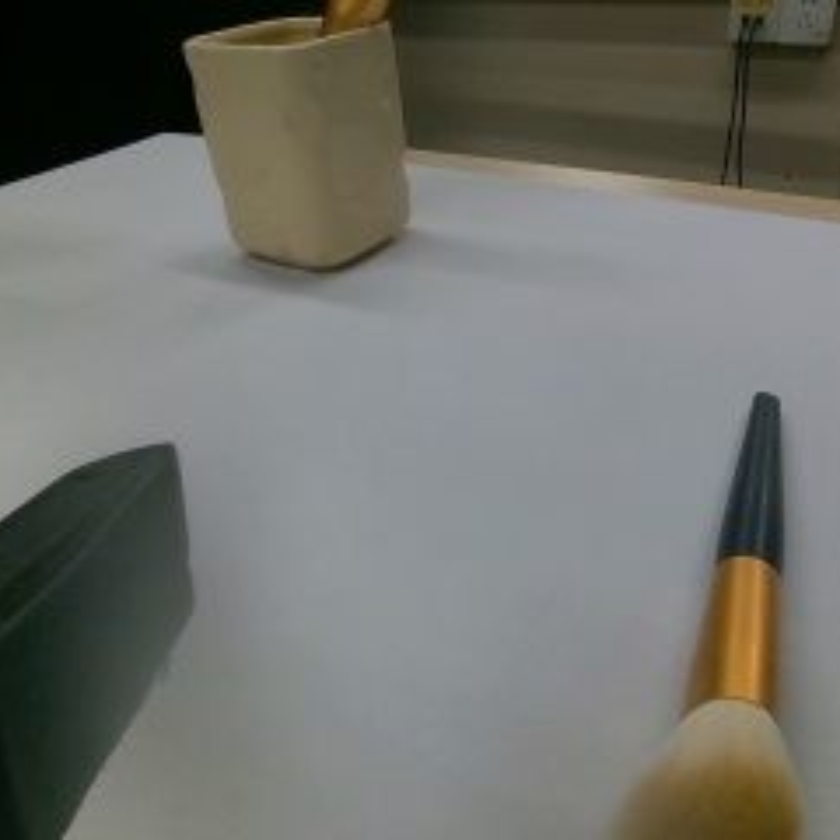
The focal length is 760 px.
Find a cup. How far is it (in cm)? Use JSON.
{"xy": [292, 89], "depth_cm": 33.7}
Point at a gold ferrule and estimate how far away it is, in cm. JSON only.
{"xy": [736, 659], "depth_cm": 16.4}
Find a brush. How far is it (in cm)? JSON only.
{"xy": [715, 792], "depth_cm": 13.4}
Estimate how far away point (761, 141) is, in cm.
139.9
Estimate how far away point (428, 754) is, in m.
0.17
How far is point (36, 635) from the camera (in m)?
0.06
